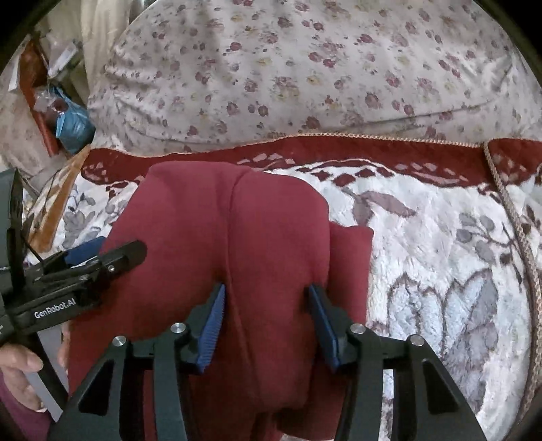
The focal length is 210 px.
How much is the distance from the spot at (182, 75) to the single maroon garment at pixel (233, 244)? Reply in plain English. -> I get 49.2 cm.
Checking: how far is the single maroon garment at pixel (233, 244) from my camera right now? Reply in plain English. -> 12.7 cm or so.
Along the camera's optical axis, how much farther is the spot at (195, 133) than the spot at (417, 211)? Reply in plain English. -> My estimate is 23.8 cm.
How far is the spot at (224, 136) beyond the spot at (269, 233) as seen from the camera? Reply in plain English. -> by 26.5 cm
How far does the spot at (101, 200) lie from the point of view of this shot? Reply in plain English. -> About 42.4 cm.
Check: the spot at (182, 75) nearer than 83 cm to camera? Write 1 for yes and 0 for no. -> 1
